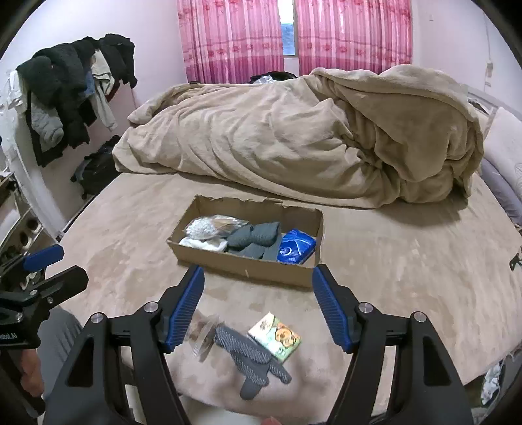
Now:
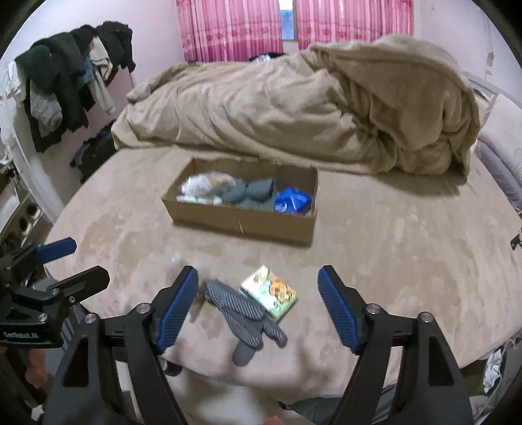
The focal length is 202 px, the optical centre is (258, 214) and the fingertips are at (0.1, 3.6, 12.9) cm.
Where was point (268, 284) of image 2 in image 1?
[273, 330]
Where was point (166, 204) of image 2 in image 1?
[171, 246]
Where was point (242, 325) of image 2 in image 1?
[250, 367]
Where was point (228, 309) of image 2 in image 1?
[236, 353]
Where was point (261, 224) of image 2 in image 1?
[266, 271]
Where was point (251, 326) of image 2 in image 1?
[258, 368]
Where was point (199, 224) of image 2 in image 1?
[205, 267]
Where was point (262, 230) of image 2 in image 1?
[267, 276]
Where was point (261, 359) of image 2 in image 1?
[266, 393]
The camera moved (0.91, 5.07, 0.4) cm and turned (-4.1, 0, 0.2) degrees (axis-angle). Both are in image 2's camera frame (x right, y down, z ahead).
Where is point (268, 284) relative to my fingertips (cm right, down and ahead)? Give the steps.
Same point in image 1: (273, 330)
Lens distortion: too large to triangulate
Depth ≈ 24.5 cm
Right of the camera ≈ 1.3 cm
Down from the camera ≈ 8.8 cm
Offset = (right, down, depth) − fingertips = (1.3, 8.8, 24.5) − (0.1, 3.6, 12.9) = (1.2, 5.2, 11.6) cm
Between the fingers? no
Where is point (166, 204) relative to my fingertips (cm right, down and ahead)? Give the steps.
Same point in image 1: (171, 246)
Lens distortion: too large to triangulate
Depth ≈ 32.2 cm
Right of the camera ≈ -15.8 cm
Down from the camera ≈ -1.8 cm
Offset = (right, down, depth) − fingertips = (-15.8, -1.8, 32.2) − (0.1, 3.6, 12.9) = (-15.9, -5.4, 19.3) cm
Between the fingers? no
